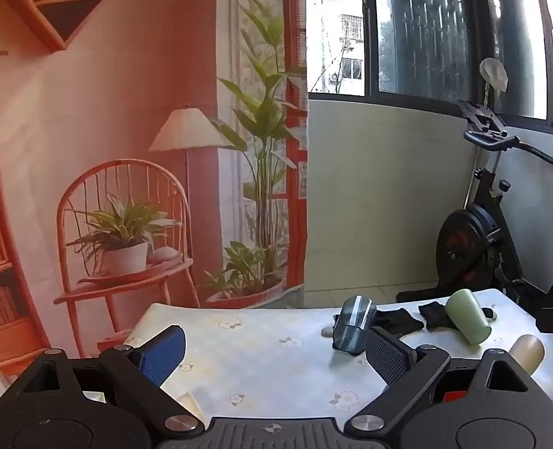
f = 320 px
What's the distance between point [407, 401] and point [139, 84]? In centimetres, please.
88.1 cm.

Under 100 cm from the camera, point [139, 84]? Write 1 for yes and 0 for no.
1

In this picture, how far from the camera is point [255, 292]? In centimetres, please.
116.2 cm.

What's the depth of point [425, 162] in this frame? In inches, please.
58.2 in.

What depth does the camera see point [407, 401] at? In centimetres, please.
6.3 cm.

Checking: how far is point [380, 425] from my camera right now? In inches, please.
2.2 in.

